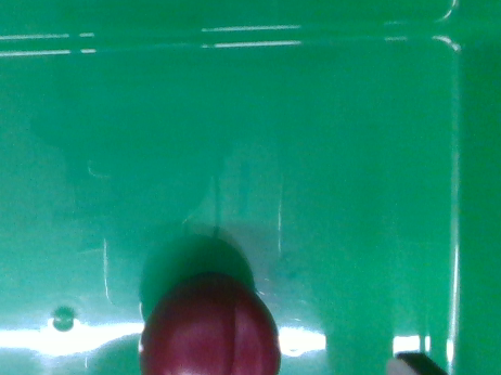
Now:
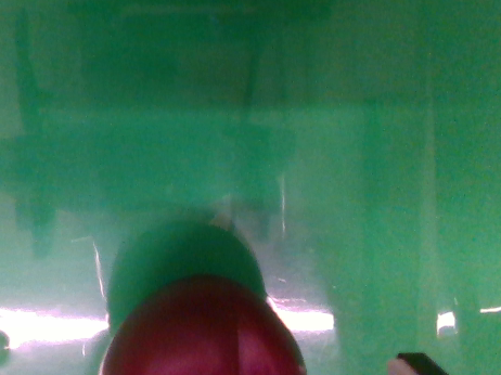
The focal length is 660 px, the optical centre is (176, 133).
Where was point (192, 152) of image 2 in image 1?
[206, 187]
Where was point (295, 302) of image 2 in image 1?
[274, 295]
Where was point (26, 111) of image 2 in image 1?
[93, 155]
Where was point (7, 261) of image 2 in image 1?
[74, 258]
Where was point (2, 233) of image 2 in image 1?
[72, 239]
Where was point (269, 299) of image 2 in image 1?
[257, 293]
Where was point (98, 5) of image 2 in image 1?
[145, 86]
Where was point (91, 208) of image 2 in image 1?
[134, 224]
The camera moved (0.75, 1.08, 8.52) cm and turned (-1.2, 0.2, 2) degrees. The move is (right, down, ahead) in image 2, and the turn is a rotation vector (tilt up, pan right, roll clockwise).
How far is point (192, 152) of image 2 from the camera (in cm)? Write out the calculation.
Match in image 1: (206, 187)
Lens distortion: small
Corrected for the turn = (206, 187) rotated by (1.2, -0.2, -2) degrees = (205, 172)
Shift in y = 172 - 152 = 20 px
Pixels from centre = 172 - 133 = 39 px
Depth = (focal length * move down - pixels from centre * move ahead) / shift = (660 * 1.08 - 39 * 8.52) / 20 = (712.8 - 332.28) / 20 = 380.52 / 20 = 19.0 cm
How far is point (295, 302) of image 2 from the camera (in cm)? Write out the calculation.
Match in image 1: (274, 295)
Lens distortion: small
Corrected for the turn = (274, 295) rotated by (1.2, -0.2, -2) degrees = (277, 277)
Shift in y = 277 - 302 = -25 px
Pixels from centre = 277 - 133 = 144 px
Depth = (focal length * move down - pixels from centre * move ahead) / shift = (660 * 1.08 - 144 * 8.52) / (-25) = (712.8 - 1226.88) / (-25) = -514.08 / (-25) = 20.6 cm
